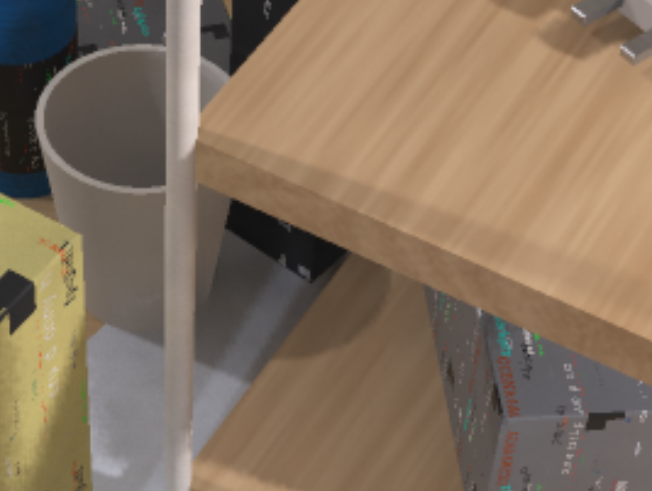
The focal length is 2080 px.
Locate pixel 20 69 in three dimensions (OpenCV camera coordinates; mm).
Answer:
(-120, -70, 816)

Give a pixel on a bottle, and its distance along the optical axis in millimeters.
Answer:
(10,42), 805 millimeters

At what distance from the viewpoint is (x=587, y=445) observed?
703mm

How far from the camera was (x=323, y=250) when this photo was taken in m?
0.839

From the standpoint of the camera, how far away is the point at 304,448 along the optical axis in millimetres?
769

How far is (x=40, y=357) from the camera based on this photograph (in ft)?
2.062

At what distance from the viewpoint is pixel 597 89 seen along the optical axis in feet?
2.123

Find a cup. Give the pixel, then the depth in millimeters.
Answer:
(123, 147), 828 millimeters

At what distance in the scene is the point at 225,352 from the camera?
820mm

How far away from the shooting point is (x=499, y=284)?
1.957 feet

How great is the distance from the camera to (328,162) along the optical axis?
0.619 meters
